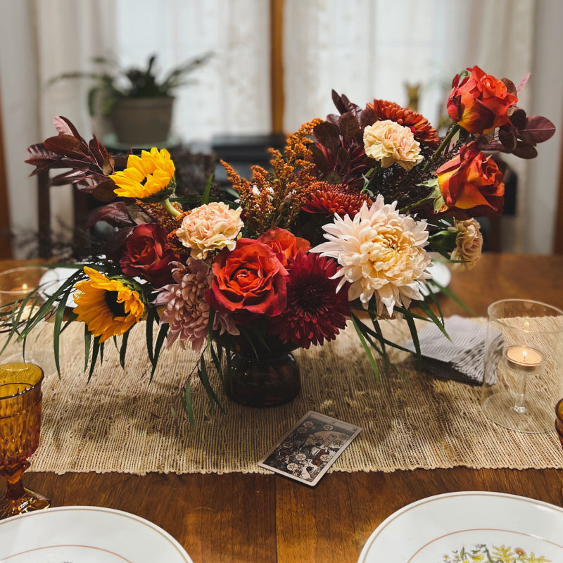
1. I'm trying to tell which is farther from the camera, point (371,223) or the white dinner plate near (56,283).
white dinner plate near (56,283)
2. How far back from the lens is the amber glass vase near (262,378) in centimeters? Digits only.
120.0
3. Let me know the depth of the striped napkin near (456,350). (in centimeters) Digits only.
130.9
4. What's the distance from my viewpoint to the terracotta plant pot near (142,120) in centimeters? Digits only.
245.1
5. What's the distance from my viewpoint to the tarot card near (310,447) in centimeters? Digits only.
114.0
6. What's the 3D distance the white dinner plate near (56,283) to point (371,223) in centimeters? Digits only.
51.2
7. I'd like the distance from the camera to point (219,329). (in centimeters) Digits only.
109.3
